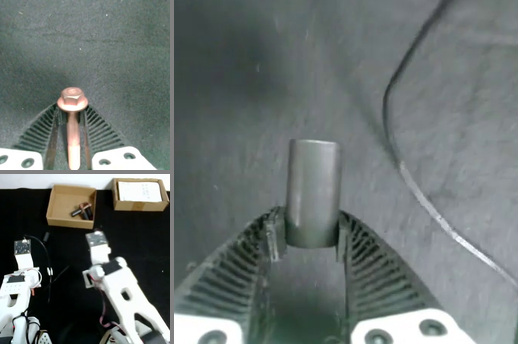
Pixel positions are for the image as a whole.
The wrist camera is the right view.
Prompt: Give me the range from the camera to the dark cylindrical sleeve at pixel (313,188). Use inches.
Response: 4.6 in

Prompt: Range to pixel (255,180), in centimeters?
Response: 20.6 cm

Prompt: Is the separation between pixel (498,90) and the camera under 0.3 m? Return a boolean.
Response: true

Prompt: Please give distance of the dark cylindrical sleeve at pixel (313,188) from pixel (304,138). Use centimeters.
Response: 8.6 cm

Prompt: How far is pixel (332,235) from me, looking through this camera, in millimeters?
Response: 122 mm

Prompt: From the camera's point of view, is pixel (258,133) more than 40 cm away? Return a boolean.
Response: false

